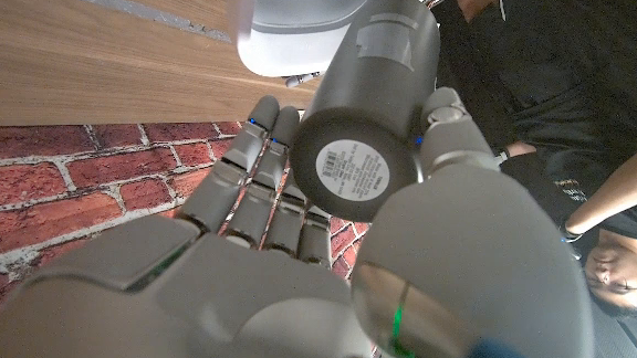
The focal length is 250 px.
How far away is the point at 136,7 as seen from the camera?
1.135ft

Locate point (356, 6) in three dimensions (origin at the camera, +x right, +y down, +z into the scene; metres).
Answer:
(0.049, -0.208, 0.332)

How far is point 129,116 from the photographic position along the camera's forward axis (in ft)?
1.707

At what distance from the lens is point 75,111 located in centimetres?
43.7

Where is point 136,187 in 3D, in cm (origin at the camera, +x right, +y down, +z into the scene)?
(-37.5, 1.7, 49.7)

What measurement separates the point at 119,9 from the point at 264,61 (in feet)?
0.822

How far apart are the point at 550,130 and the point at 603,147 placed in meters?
0.119

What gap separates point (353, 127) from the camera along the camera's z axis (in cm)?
10.0

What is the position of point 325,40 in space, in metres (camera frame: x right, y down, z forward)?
(0.009, -0.163, 0.323)

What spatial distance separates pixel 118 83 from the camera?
1.424ft

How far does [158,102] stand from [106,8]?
0.217 meters

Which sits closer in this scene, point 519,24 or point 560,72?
point 560,72

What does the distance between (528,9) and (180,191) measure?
3.598 ft

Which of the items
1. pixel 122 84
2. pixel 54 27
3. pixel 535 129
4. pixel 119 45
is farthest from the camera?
pixel 535 129

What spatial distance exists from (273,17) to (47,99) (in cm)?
40.3

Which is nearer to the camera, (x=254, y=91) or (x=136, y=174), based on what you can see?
(x=136, y=174)

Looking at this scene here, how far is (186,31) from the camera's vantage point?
1.372 ft

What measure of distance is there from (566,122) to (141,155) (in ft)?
3.636

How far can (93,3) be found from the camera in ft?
1.035

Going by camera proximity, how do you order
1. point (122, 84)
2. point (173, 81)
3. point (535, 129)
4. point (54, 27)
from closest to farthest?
point (54, 27), point (122, 84), point (173, 81), point (535, 129)

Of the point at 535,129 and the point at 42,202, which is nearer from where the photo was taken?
the point at 42,202

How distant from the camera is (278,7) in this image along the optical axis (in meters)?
0.289

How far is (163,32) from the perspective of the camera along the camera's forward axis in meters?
0.397
